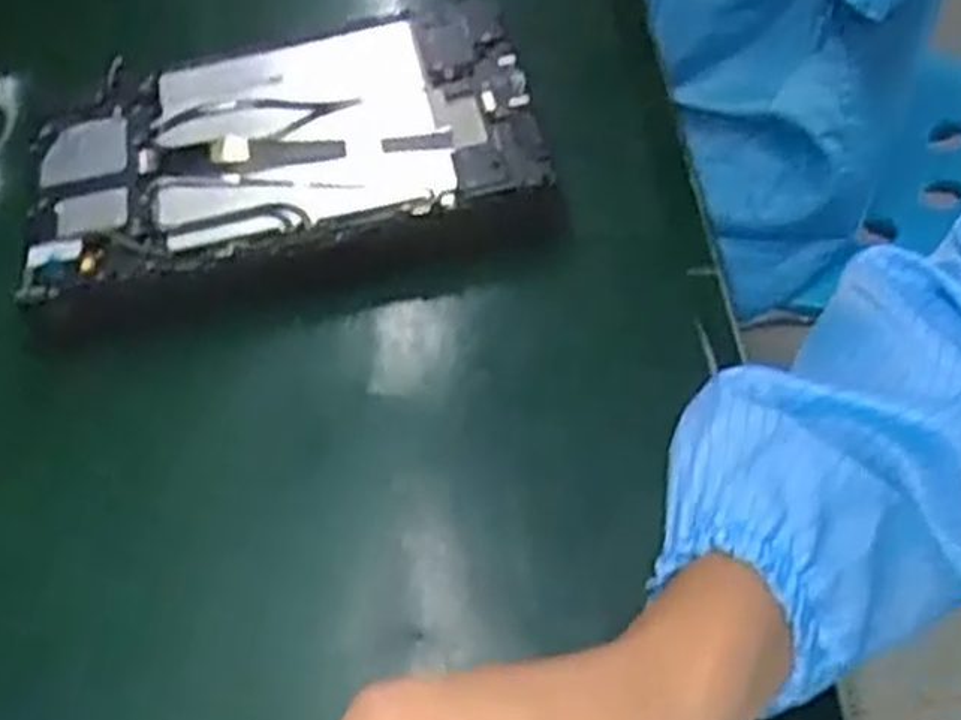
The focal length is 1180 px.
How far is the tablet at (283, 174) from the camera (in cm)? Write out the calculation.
Opposite edges: (25, 227), (545, 139)
Physical size ≈ 25.0 cm
Apparent size = √((545 - 25)² + (227 - 139)²) = 527 px
Distance from the camera = focal length × physical size / apparent size = 1180 × 25.0 / 527 = 56.0 cm
